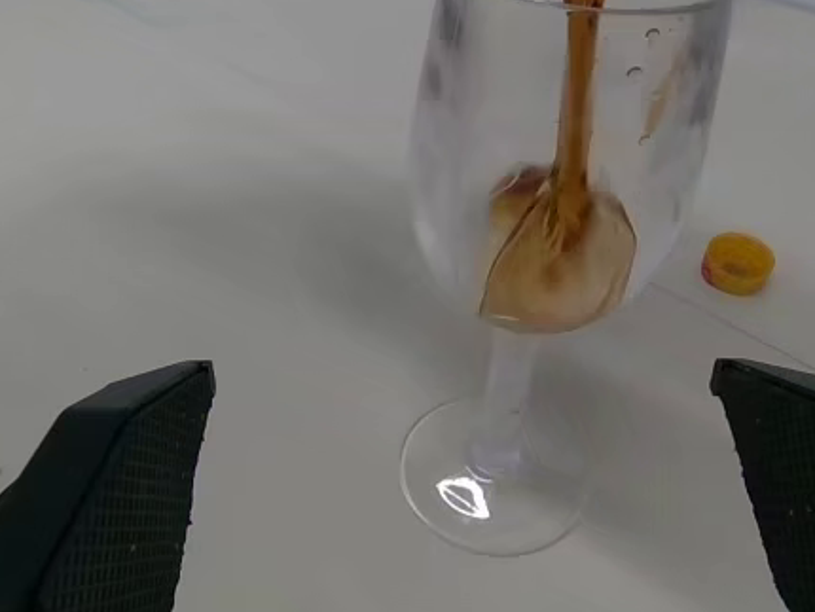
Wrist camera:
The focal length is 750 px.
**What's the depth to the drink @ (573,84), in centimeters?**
About 14.2 centimeters

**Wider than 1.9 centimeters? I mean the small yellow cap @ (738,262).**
Yes

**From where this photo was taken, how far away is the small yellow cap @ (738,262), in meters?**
About 0.343 meters

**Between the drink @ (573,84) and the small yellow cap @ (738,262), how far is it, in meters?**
About 0.239 meters

